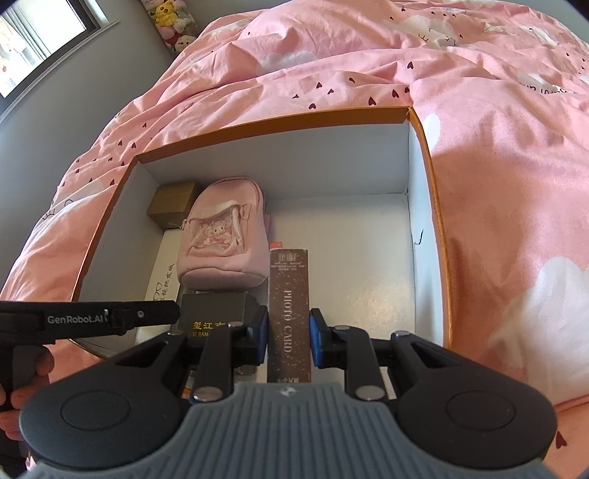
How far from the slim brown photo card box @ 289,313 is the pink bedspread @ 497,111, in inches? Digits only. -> 10.0
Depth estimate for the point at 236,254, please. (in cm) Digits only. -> 24.2
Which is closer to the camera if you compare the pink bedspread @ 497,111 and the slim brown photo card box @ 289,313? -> slim brown photo card box
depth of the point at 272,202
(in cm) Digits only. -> 32.0
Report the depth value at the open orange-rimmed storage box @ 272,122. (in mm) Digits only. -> 219
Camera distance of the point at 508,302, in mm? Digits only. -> 132
